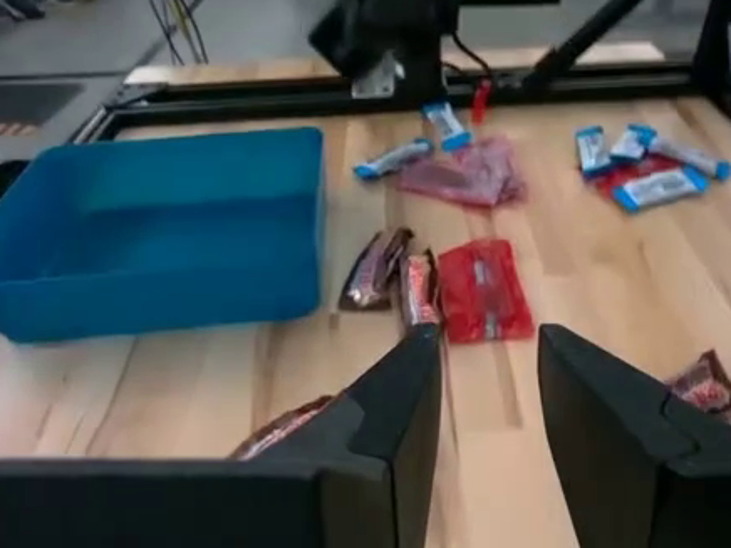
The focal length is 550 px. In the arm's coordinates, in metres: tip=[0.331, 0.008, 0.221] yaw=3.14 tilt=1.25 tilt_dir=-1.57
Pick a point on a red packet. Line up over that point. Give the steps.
Red packet: at (482, 297)
Where the gripper would land: below the image
Offset right in the image: about 0.017 m
Offset up in the image: about 0.232 m
Image right, in the arm's axes = (cos(yaw), sin(yaw)) = (cos(3.14), sin(3.14)) = (-1.000, 0.002)
Image up, in the arm's axes = (-sin(yaw), cos(yaw)) = (-0.002, -1.000)
Move = offset right * image right + offset up * image up = 0.017 * (-1.000, 0.002) + 0.232 * (-0.002, -1.000) = (-0.017, -0.232) m
New position = tip + move = (0.331, 0.008) + (-0.017, -0.232) = (0.314, -0.224) m
Distance to move = sqrt((-0.017)^2 + (-0.232)^2) = 0.233 m
Lined up to begin with (within 0.02 m)? 0.233 >= 0.02, so no
